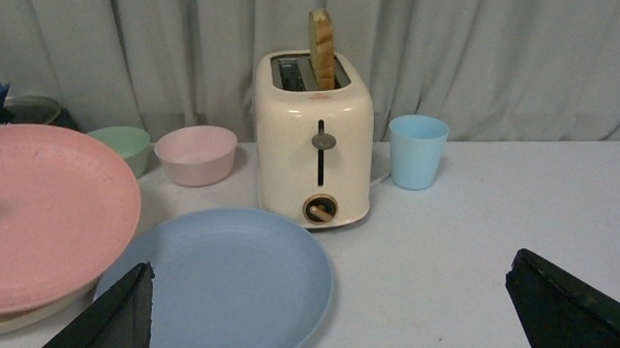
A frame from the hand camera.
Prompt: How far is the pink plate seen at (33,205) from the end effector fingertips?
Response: 44.1 centimeters

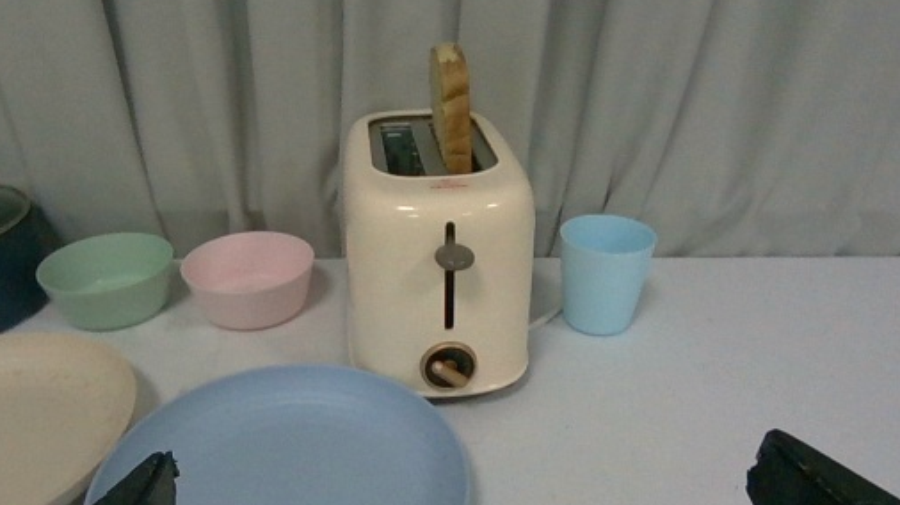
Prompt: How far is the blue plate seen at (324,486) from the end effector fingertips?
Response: 35.9 centimeters

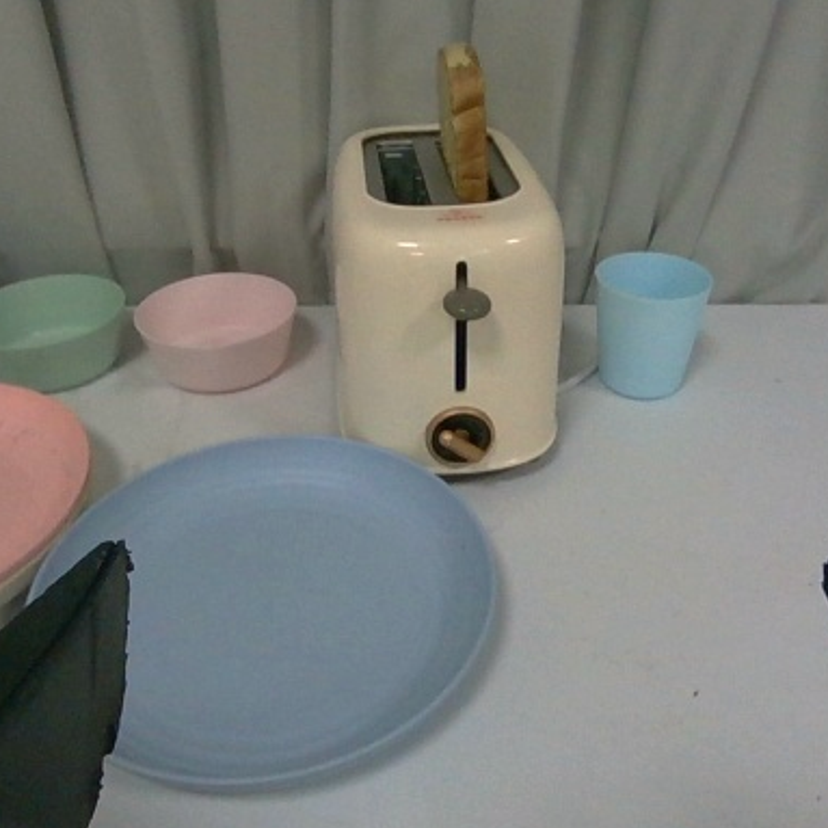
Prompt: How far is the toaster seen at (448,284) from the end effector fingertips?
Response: 35.3 centimeters

